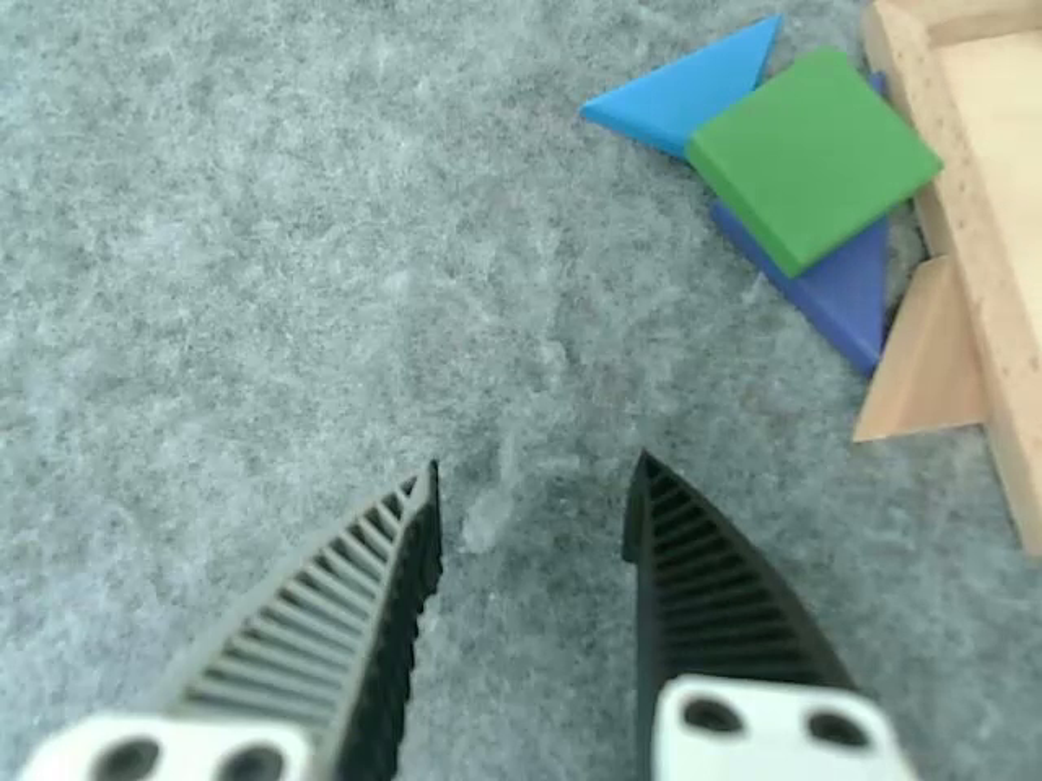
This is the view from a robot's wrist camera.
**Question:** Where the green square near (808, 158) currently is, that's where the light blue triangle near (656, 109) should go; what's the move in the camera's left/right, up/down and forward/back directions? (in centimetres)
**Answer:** 2.8 cm right; 1.3 cm down; 1.0 cm back

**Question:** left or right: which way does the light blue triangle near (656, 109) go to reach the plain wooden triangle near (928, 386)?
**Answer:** right

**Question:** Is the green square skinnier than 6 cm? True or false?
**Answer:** true

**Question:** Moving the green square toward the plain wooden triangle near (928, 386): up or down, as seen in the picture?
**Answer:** down

